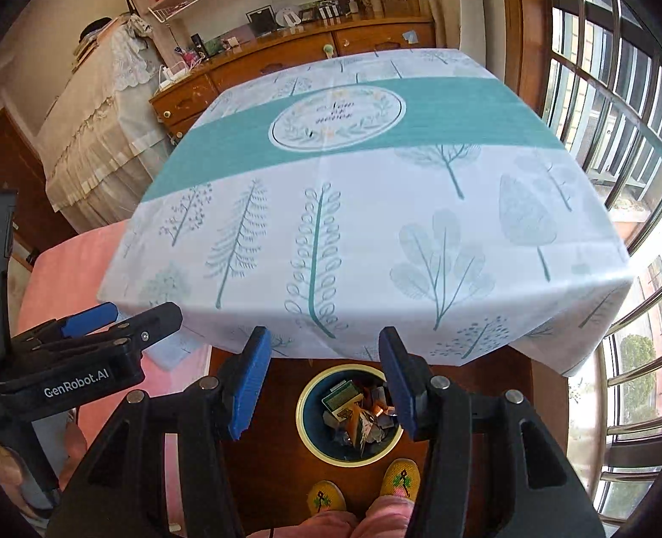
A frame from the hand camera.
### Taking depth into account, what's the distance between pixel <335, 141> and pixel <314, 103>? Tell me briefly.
The distance from pixel <335, 141> to pixel <314, 103> is 14.3 centimetres.

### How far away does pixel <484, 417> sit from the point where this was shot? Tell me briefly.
The distance from the camera to pixel <484, 417> is 6.4 centimetres.

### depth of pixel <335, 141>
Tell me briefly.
In camera coordinates, pixel <335, 141> has a depth of 29.3 centimetres.

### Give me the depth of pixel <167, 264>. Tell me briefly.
Measured from the camera, pixel <167, 264> is 26.0 centimetres away.

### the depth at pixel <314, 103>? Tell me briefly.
Looking through the camera, pixel <314, 103> is about 37.1 centimetres away.

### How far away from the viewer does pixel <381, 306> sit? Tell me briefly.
The photo places pixel <381, 306> at a depth of 17.8 centimetres.

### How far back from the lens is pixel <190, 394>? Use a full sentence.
From where the picture was taken, pixel <190, 394> is about 6.9 centimetres away.

